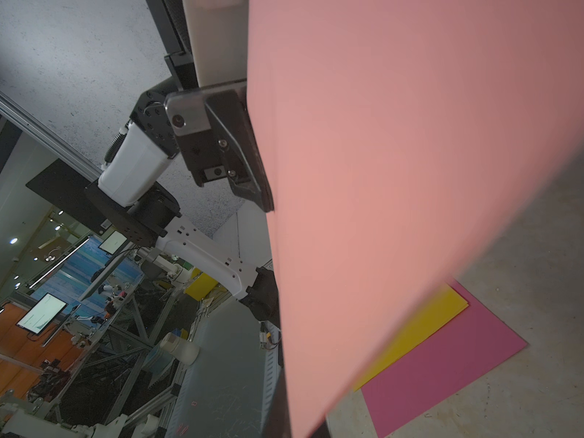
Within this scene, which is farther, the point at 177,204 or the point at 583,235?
the point at 177,204

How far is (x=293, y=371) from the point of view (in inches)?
3.33

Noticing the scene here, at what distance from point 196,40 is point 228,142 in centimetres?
5.7

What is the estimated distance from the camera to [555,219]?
1.065ft

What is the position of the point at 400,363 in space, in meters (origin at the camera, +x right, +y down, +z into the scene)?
(0.157, 0.194, 0.341)

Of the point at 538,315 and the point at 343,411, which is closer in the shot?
the point at 538,315

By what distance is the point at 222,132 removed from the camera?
15.8 centimetres

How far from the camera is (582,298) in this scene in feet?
0.843

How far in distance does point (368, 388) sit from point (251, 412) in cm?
26.2

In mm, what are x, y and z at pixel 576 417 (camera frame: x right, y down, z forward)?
(259, 168, 208)

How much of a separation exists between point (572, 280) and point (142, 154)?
542 millimetres

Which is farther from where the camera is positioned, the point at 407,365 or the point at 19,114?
the point at 19,114

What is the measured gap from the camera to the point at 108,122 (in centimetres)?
66.6

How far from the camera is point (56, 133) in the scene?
26.71 inches

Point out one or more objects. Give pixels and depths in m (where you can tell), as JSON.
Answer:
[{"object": "magenta document", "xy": [444, 359], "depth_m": 0.307}, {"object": "pink sheet", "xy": [405, 170]}, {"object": "golden yellow document", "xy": [417, 334], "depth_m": 0.351}]

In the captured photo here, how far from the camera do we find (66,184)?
2.579 ft

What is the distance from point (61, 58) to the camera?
1.968 feet

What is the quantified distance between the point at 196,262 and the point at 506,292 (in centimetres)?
49.1
